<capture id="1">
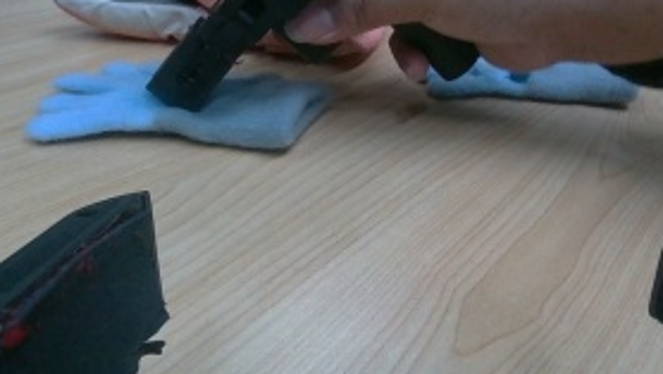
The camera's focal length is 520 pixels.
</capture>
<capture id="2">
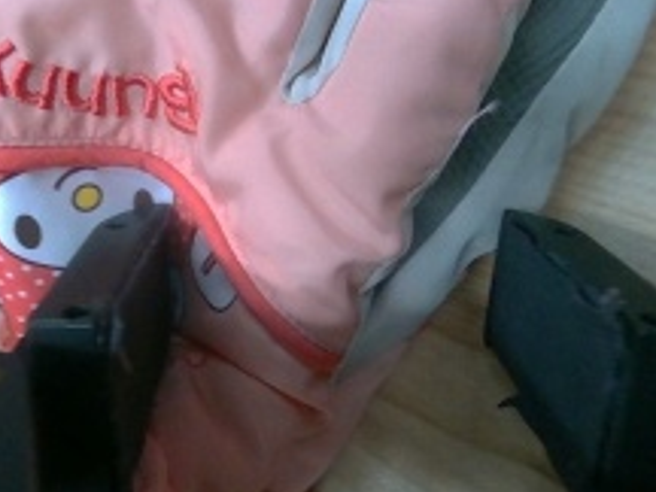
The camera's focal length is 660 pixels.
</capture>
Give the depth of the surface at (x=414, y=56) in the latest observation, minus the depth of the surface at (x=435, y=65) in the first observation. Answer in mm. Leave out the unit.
-167
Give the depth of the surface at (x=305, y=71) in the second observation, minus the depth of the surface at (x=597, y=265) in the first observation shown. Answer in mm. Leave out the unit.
-94
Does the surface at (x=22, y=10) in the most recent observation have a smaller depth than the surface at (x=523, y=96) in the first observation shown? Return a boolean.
true
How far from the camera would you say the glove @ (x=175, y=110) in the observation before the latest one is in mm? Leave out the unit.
246
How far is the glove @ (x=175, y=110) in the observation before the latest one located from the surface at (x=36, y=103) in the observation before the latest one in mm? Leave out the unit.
81
